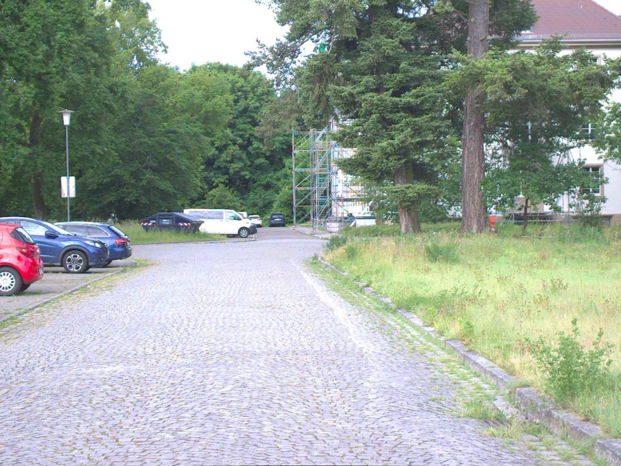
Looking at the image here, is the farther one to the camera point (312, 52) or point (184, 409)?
point (312, 52)

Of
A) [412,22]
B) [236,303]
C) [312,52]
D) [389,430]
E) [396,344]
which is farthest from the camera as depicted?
[312,52]

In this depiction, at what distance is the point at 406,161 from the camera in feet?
159

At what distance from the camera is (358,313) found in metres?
20.5

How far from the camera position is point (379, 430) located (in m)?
9.65

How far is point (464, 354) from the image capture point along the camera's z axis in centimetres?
1461

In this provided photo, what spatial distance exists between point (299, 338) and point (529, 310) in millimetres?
3606

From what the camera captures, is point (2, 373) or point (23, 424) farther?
point (2, 373)

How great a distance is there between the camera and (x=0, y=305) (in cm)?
2457

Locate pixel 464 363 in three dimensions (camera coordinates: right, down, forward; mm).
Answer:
(1618, 1363, 14044)

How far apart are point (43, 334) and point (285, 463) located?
1019 cm

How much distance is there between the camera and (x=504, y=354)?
13408 mm

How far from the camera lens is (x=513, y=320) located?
54.8 ft

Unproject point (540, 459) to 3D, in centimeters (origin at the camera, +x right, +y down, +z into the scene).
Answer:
(150, 147, 869)

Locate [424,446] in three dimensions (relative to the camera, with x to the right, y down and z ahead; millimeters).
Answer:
(774, 1438, 9040)

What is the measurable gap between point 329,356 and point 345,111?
121 feet

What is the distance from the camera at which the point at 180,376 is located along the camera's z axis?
12.7 m

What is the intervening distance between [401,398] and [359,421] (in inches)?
51.2

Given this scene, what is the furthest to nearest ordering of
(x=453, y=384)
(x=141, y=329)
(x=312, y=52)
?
1. (x=312, y=52)
2. (x=141, y=329)
3. (x=453, y=384)

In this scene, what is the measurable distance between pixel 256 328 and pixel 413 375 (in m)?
4.96

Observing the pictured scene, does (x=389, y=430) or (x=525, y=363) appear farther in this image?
(x=525, y=363)

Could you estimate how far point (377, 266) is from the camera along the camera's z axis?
3226 cm

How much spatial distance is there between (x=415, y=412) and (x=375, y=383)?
163 cm
